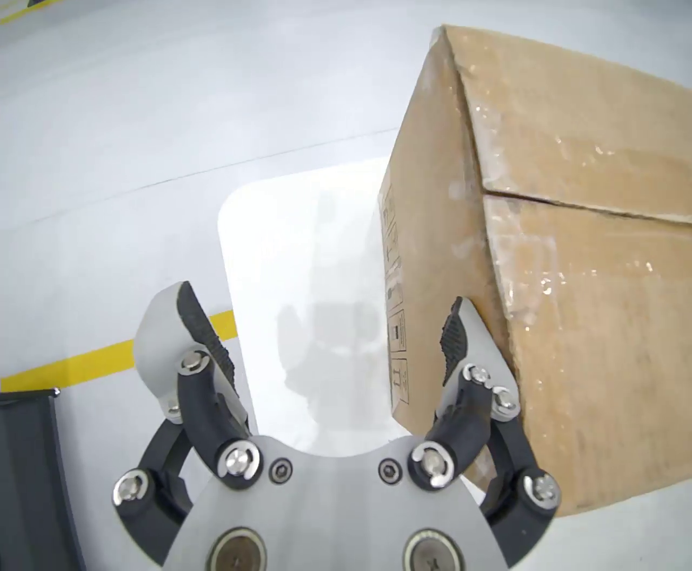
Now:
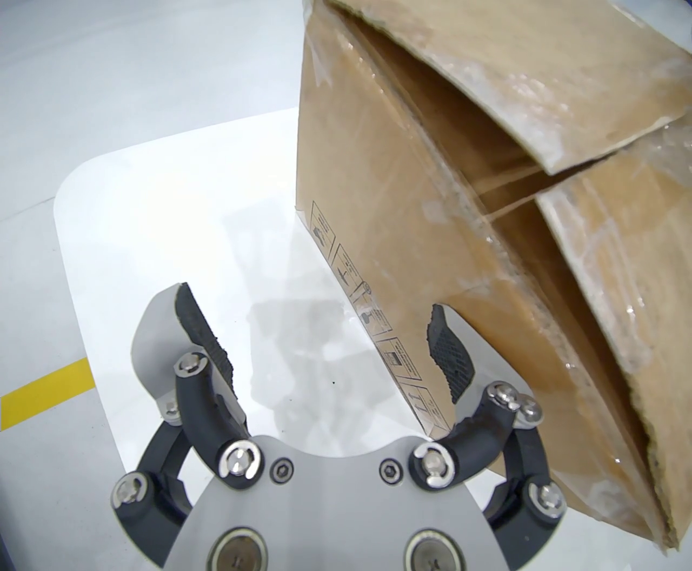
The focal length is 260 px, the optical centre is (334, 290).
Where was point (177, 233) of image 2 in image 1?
[315, 257]
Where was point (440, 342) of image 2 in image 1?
on the gripper
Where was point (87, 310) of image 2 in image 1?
[242, 313]
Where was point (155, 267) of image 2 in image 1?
[296, 285]
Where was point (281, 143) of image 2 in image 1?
hidden
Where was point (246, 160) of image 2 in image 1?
[373, 197]
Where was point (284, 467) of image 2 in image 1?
on the gripper
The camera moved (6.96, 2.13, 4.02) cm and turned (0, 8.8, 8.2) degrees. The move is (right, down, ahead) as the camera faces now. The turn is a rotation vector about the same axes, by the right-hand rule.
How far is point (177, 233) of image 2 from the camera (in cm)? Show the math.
In image 1: (315, 257)
Lens distortion: small
Without the rotation = (315, 257) rotated by (0, -8.8, -8.2) degrees = (270, 262)
Parallax in x = 270 - 177 = 93 px
Pixels from centre = 270 - 334 = -64 px
Depth = (focal length × move right - pixels from centre × move ahead) / parallax = (260 × 6.96 - (-64) × 4.02) / 93 = (1809.6 - (-257.28)) / 93 = 2066.88 / 93 = 22.2 cm
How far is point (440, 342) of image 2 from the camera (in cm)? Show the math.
In image 1: it moves with the camera, so can't triangulate
Estimated depth ≈ 10.4 cm
